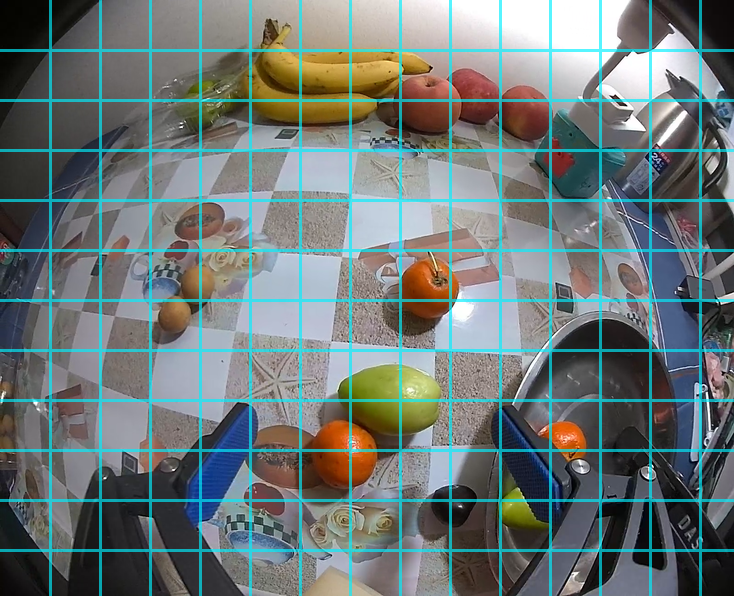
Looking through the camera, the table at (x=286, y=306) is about 0.184 m away.
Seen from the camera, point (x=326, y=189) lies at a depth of 0.217 m.
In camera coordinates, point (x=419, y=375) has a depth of 0.143 m.
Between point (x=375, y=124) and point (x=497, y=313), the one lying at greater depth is point (x=375, y=124).
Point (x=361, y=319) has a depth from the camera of 0.185 m.
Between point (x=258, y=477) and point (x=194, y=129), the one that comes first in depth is point (x=258, y=477).
